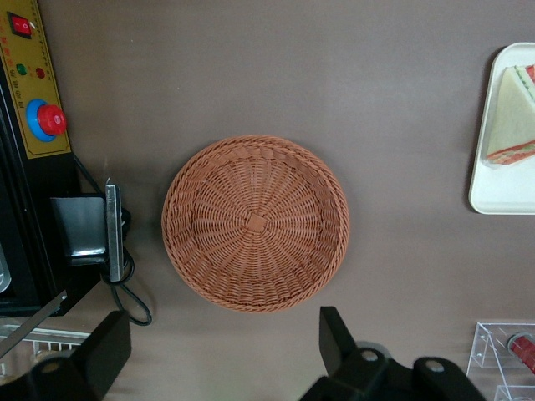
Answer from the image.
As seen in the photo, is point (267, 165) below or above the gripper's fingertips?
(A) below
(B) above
B
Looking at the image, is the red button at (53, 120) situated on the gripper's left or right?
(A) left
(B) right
A
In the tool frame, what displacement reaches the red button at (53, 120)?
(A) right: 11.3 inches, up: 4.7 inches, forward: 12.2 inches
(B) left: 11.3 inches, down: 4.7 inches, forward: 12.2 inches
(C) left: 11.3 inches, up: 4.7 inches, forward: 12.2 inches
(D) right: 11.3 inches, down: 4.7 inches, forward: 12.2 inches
C
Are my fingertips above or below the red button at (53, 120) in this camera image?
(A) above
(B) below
B
